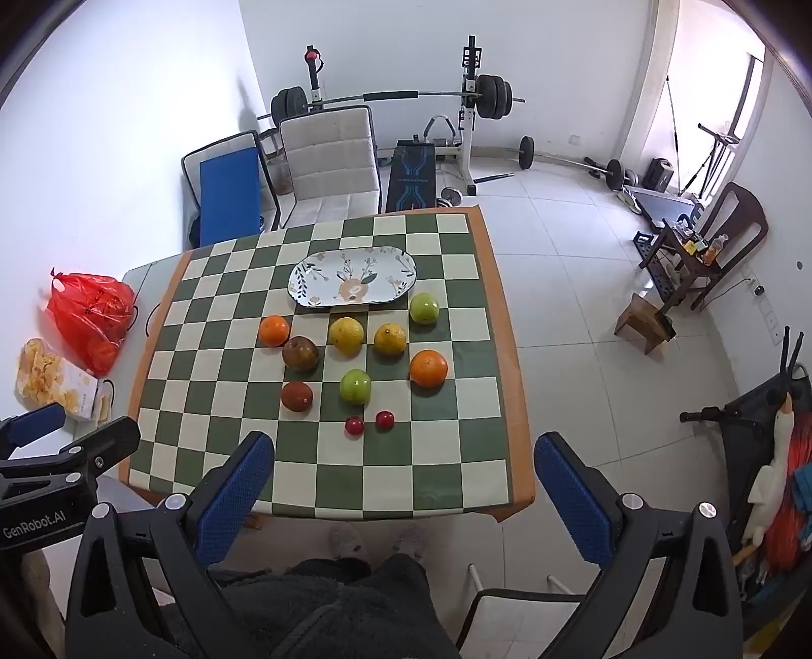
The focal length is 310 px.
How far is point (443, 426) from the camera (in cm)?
50.2
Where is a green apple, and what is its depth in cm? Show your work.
Position in the image: (356, 385)
Edges: (355, 368), (355, 404)
Size in the image = 404 - 368 = 36 px
True size ~ 5.8 cm
Depth = focal length * true size / size in the image = 310 * 5.8 / 36 = 49.9 cm
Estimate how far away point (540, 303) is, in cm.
145.9
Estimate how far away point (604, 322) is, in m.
1.398
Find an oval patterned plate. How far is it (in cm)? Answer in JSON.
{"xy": [359, 275], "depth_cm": 65.3}
